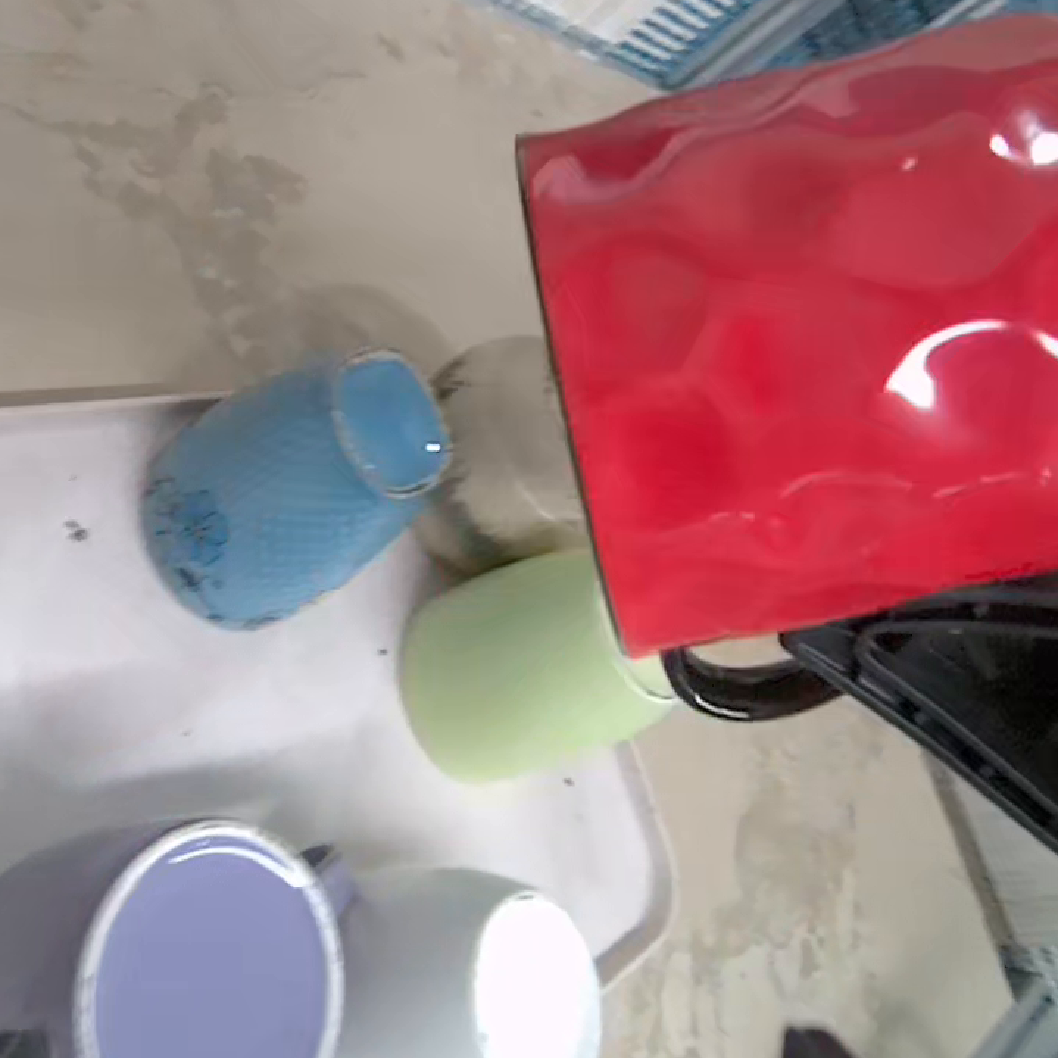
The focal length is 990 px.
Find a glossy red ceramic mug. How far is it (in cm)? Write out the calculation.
Pixel: (877, 277)
Edge pixels: (823, 65), (945, 588)
Apparent size = √((945 − 823)² + (588 − 65)²) = 537 px
Physical size ≈ 7.3 cm
Depth = focal length × physical size / apparent size = 990 × 7.3 / 537 = 13.5 cm
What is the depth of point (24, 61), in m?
0.42
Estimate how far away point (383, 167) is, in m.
0.56
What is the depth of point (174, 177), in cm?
45.7
